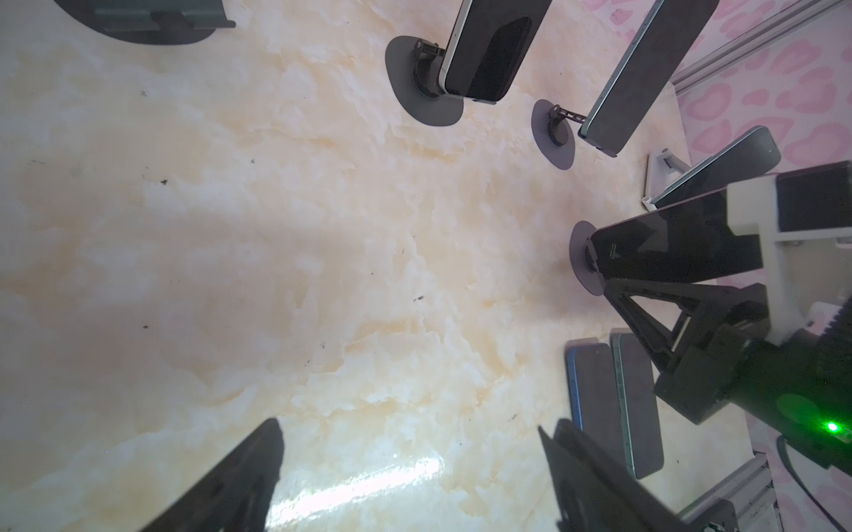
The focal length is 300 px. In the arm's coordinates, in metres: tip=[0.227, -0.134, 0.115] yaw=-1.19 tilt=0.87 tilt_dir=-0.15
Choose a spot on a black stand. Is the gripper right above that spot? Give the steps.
Black stand: at (412, 56)
Spot straight below the gripper: (321, 394)
Gap right in the image ≈ 0.061 m
Gap up in the image ≈ 0.268 m
Image right, in the arm's axes = (cos(yaw), sin(yaw)) = (cos(-1.19), sin(-1.19)) = (0.372, -0.928)
Image up, in the arm's axes = (-sin(yaw), cos(yaw)) = (0.928, 0.372)
Move = gap right * image right + gap up * image up = 0.061 * (0.372, -0.928) + 0.268 * (0.928, 0.372) = (0.271, 0.043) m
Goal = tip + move = (0.227, -0.134) + (0.271, 0.043) = (0.498, -0.091) m
Length of the move = sqrt(0.271^2 + 0.043^2) = 0.274 m
Lined up (within 0.02 m)? 0.274 >= 0.02, so no
